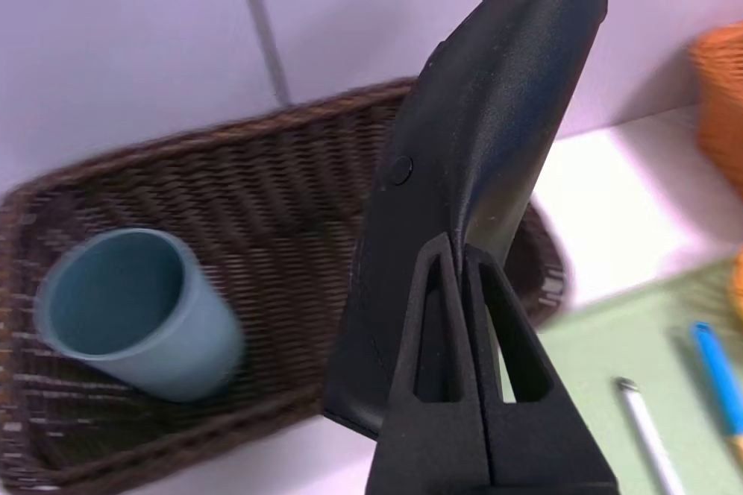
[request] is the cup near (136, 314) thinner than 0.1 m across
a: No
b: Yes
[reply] b
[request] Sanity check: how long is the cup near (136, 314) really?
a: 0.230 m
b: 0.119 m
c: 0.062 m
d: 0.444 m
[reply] b
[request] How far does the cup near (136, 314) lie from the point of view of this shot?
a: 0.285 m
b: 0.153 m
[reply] a
